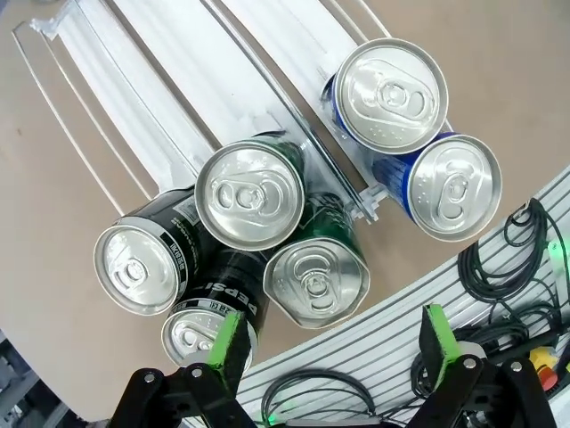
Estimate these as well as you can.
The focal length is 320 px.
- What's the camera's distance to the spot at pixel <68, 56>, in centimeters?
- About 26.1 centimeters
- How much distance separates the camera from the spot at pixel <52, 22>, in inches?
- About 9.4 inches
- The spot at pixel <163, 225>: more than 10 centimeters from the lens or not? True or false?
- True
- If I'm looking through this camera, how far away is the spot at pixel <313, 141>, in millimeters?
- About 262 millimeters
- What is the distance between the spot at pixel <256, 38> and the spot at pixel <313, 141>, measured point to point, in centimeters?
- About 10.1 centimeters
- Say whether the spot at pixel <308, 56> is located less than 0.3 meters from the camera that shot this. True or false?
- True
